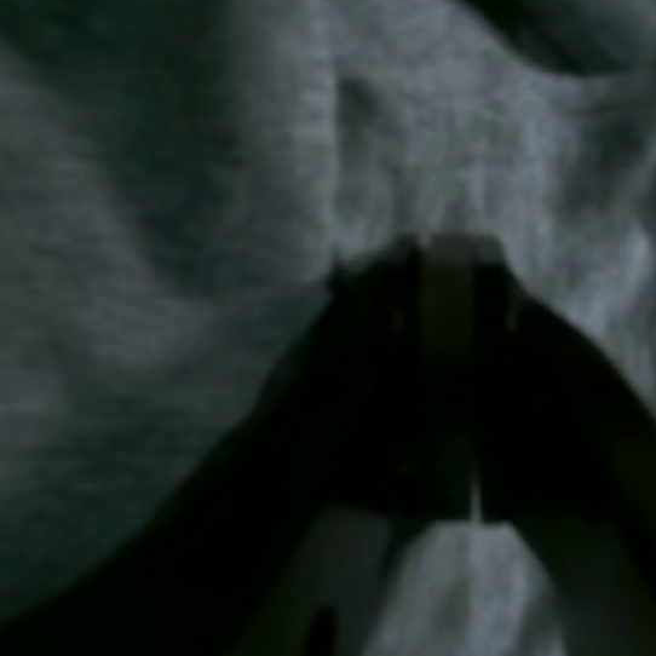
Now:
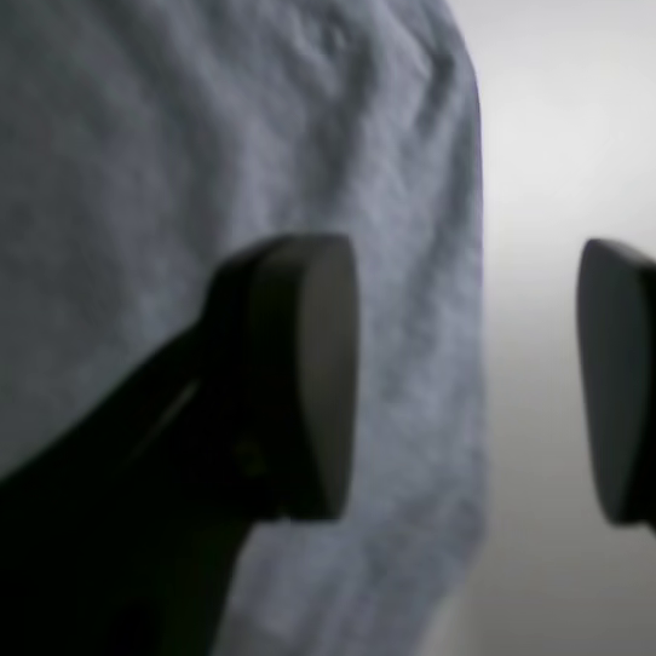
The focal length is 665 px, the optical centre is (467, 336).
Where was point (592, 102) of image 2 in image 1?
out of view
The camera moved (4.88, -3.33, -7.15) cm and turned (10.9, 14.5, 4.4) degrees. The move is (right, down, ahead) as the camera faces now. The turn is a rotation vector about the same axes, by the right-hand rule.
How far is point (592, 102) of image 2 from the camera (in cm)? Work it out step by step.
In image 1: out of view, so can't triangulate
Estimated depth ≈ 30.8 cm
